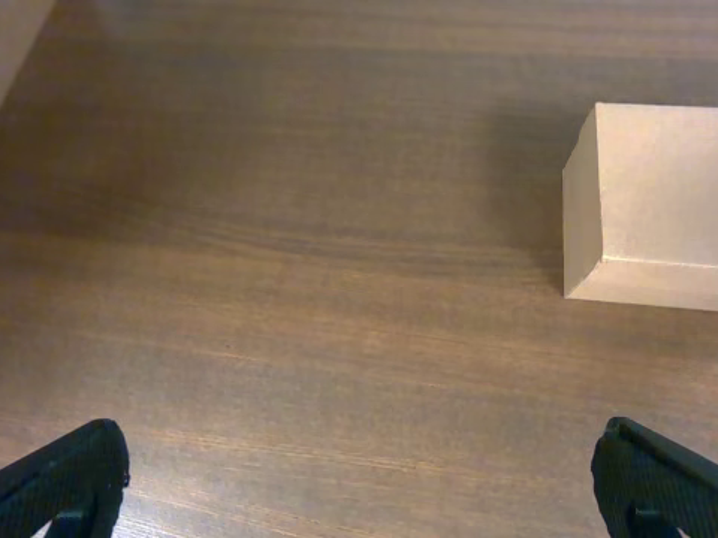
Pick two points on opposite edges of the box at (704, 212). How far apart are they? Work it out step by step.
True size ~ 15.8 cm
Edge pixels: (701, 308), (709, 108)
Apparent size = sqrt((709 - 701)**2 + (308 - 108)**2) = 200 px
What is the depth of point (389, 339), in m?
0.433
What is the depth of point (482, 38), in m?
0.552
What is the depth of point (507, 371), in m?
0.413
